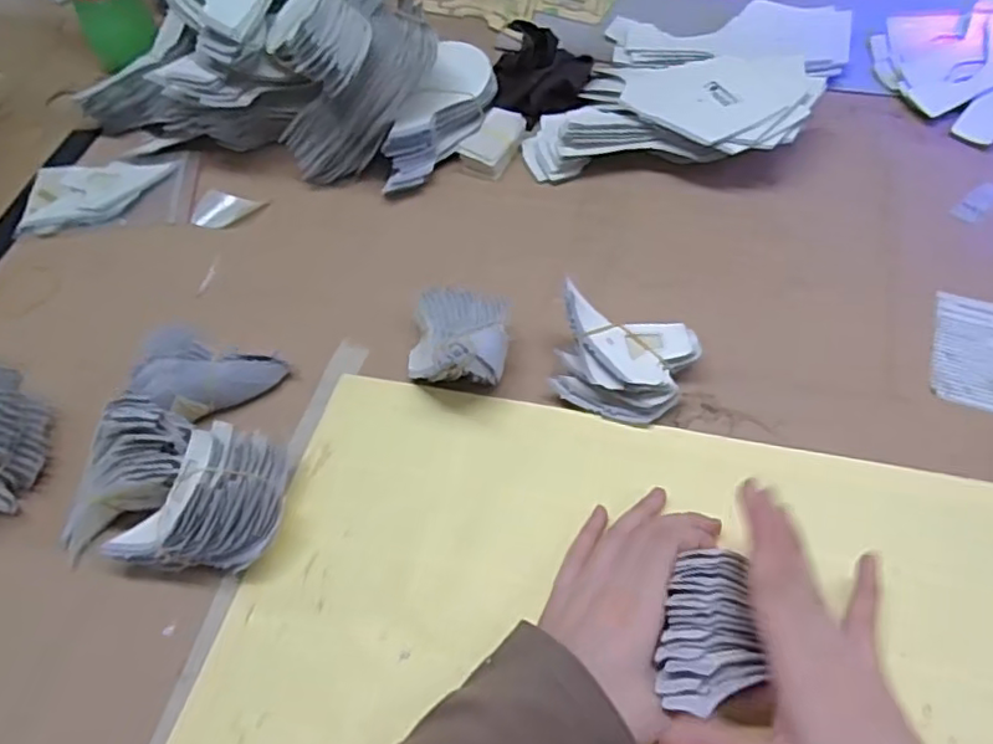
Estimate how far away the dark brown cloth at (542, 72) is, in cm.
63.6
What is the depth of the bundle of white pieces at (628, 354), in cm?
46.6
